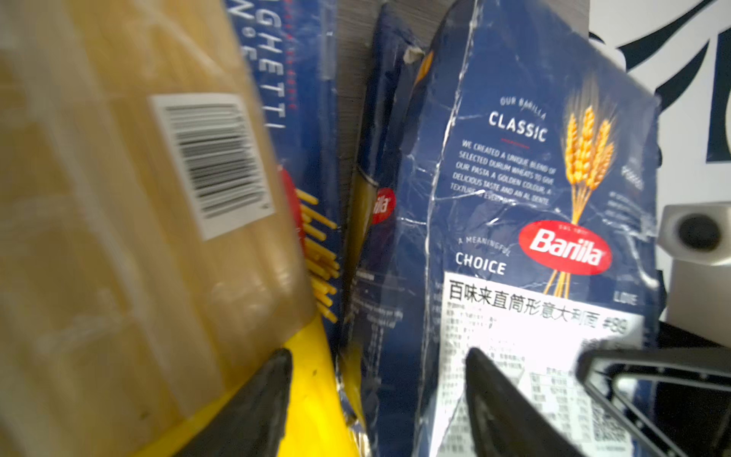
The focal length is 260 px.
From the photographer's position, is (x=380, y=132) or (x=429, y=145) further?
(x=380, y=132)

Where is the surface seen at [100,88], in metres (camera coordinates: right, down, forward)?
(-0.065, -0.029, 0.060)

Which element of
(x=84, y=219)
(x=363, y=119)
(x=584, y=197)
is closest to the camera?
(x=84, y=219)

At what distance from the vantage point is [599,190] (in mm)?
126

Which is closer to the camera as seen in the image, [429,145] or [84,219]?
[84,219]

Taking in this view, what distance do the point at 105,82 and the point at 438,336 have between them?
12.1cm

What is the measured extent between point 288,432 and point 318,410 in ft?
0.048

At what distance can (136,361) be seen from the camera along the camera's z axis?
0.231 feet

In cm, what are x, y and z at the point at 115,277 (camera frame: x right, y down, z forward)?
(-6.7, 1.4, 6.6)

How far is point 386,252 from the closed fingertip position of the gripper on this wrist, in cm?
4.0

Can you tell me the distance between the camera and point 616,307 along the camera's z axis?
12.7 cm

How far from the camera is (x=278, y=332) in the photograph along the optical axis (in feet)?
0.317

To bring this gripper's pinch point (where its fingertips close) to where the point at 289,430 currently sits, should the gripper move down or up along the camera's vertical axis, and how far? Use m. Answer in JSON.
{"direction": "down", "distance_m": 0.027}

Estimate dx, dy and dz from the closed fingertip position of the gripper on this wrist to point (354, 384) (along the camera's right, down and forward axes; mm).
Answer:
(-7, 12, 10)

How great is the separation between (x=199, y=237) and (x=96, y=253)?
0.85 inches

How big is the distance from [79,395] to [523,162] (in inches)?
6.43

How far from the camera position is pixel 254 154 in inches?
3.42

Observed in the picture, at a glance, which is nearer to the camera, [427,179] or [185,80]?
[185,80]

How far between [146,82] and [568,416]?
0.644 feet

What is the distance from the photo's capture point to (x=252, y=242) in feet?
0.287

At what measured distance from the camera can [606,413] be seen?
0.408 feet

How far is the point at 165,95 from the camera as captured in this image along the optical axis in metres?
0.068

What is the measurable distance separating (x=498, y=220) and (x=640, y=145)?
108 millimetres

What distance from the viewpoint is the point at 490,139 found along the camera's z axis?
106mm

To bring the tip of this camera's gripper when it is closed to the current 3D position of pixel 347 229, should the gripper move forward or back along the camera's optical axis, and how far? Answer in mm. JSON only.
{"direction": "forward", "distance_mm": 61}

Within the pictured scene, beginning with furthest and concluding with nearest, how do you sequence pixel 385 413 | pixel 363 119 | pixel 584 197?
pixel 363 119 > pixel 584 197 > pixel 385 413

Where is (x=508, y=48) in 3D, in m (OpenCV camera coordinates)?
(0.057, -0.067, 0.107)
